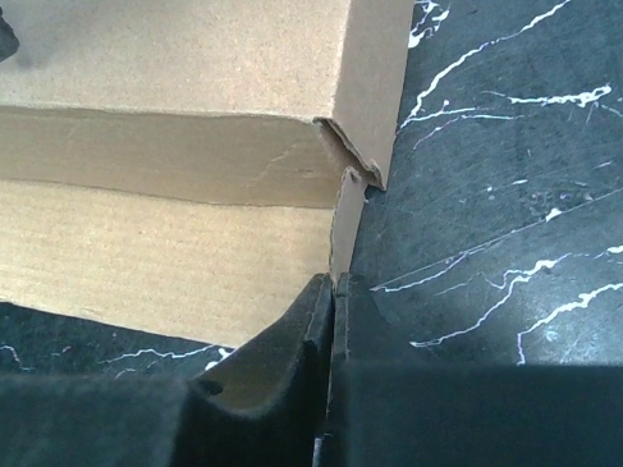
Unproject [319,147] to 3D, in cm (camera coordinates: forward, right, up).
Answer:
(12.3, 0.2, 1.9)

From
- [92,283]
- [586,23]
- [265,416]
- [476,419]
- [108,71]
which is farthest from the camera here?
[92,283]

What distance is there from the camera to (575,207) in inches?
5.62

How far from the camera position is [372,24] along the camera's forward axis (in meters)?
0.132

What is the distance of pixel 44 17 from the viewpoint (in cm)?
14.0

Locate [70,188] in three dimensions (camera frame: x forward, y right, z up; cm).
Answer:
(18.9, -7.8, 1.5)

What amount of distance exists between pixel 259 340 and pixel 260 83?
54 mm

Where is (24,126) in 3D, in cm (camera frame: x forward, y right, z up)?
(14.7, -7.2, 2.7)

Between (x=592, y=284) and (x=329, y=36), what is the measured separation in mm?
91

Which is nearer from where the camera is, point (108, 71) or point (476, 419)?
point (476, 419)

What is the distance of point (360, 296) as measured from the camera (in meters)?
0.123

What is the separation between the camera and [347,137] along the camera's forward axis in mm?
122

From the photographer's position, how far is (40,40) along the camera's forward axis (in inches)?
5.44

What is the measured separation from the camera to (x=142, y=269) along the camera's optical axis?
0.175 m

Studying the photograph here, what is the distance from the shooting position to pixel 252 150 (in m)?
0.132

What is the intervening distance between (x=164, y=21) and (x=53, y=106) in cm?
3.3

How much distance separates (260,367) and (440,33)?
0.407ft

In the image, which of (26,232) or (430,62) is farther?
(26,232)

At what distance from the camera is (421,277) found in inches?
5.96

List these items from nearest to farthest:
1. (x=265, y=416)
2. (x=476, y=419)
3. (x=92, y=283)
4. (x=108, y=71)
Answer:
(x=476, y=419)
(x=265, y=416)
(x=108, y=71)
(x=92, y=283)

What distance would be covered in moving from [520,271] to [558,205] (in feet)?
0.069

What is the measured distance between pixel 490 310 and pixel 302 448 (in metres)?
0.079

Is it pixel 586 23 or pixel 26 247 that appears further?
pixel 26 247
